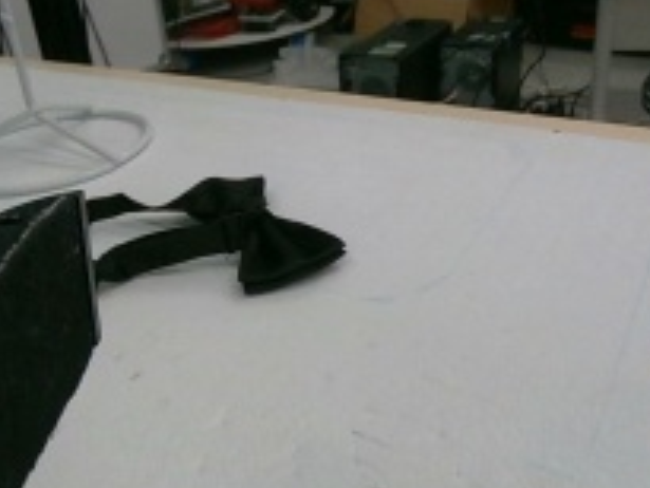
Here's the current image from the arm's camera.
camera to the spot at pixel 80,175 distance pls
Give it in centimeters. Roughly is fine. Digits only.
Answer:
41
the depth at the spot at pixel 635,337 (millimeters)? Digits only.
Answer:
249
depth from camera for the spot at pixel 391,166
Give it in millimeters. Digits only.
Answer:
393
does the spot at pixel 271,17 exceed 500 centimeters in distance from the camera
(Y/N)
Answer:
N
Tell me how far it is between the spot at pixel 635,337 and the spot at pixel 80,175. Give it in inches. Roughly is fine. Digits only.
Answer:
12
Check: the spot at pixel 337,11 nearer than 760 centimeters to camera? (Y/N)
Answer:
Y
